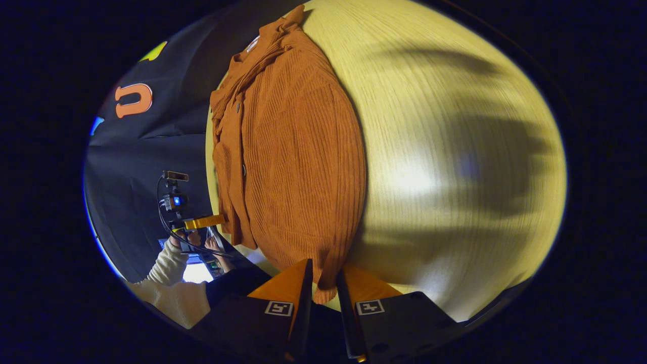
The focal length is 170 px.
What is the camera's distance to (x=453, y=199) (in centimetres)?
7.7

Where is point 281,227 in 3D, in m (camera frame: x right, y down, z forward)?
(-0.050, 0.055, 0.177)

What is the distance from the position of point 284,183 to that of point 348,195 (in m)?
0.082

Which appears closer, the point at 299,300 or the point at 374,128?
the point at 299,300

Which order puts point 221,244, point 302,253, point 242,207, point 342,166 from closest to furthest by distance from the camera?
point 342,166 < point 302,253 < point 242,207 < point 221,244

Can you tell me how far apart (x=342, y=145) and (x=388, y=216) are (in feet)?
0.228

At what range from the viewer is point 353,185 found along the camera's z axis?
11.6cm

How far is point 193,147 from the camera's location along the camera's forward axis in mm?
805

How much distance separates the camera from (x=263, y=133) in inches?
7.42

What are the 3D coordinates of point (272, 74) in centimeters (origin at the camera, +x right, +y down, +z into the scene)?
(-7.6, -18.5, 17.3)

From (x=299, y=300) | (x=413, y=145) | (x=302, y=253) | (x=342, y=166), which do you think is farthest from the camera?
(x=302, y=253)

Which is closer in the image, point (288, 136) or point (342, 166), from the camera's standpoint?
point (342, 166)

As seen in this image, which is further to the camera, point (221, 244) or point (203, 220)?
point (221, 244)

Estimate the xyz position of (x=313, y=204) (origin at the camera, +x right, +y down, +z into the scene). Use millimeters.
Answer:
(-9, 19, 145)

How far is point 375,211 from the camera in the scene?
116mm

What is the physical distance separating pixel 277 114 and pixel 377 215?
0.539 feet

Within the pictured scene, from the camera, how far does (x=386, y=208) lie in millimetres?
110

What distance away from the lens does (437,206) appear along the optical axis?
85 mm

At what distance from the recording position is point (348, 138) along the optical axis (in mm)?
117

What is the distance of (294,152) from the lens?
0.499 feet

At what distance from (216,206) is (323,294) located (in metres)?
0.597

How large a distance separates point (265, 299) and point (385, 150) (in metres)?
0.130

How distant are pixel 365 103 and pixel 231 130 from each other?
10.58 inches
